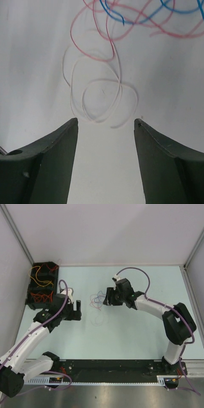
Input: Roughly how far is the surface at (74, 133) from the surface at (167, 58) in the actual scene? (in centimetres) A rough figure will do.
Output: 15
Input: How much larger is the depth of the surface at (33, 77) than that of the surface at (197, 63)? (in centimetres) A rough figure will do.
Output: 14
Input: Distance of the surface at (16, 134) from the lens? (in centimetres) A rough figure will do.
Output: 39
